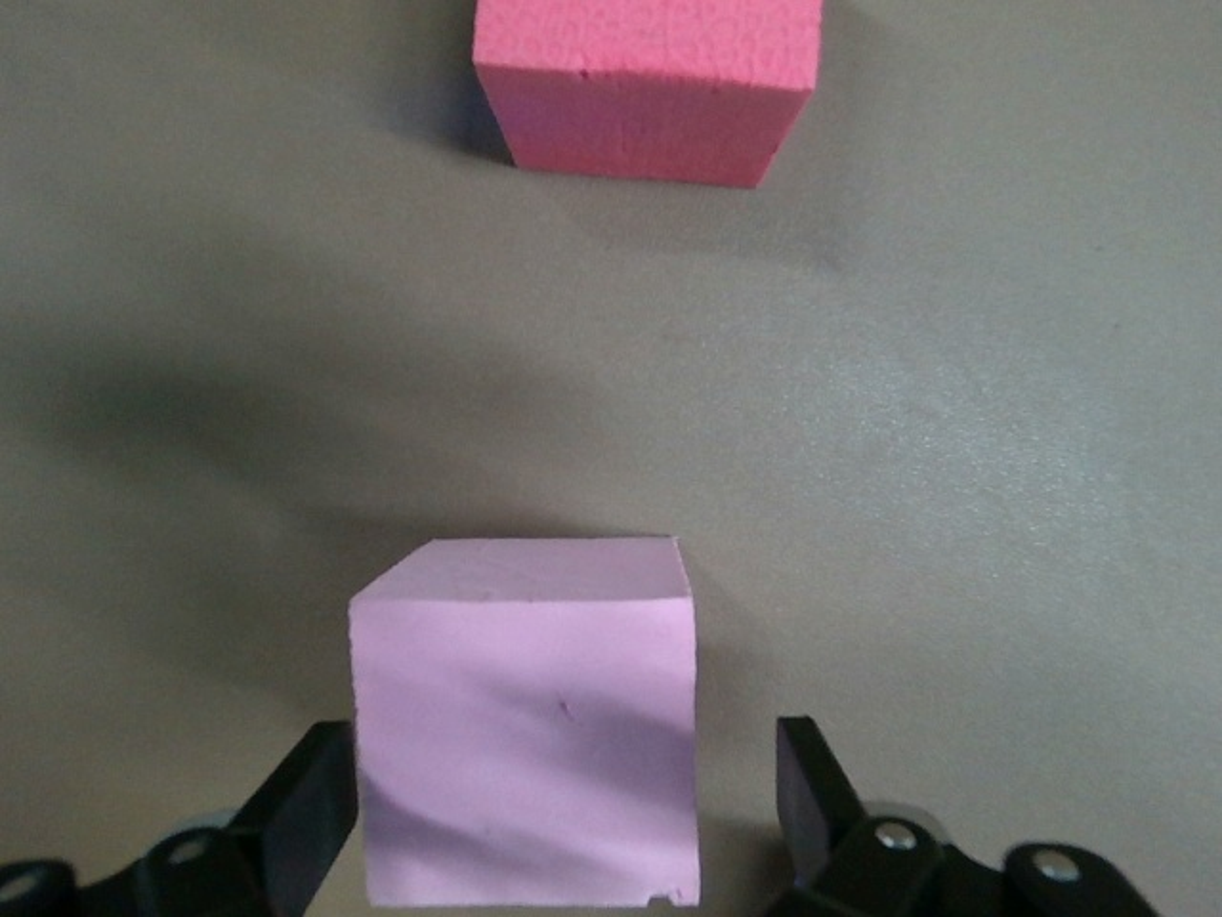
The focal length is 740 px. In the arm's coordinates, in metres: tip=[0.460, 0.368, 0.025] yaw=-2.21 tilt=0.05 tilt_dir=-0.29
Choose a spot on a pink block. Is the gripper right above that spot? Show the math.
Pink block: pixel (524, 669)
Spot straight below the gripper: (567, 730)
Offset right in the image ≈ -0.005 m
Offset up in the image ≈ 0.026 m
Image right, in the arm's axes = (cos(yaw), sin(yaw)) = (cos(-2.21), sin(-2.21)) = (-0.597, -0.803)
Image up, in the arm's axes = (-sin(yaw), cos(yaw)) = (0.803, -0.597)
Move = offset right × image right + offset up × image up = -0.005 × (-0.597, -0.803) + 0.026 × (0.803, -0.597) = (0.024, -0.012) m
Goal = tip + move = (0.460, 0.368) + (0.024, -0.012) = (0.484, 0.356) m
Distance to move = √(0.024² + (-0.012)²) = 0.027 m
Lined up (within 0.02 m)? 0.027 ≥ 0.02, so no
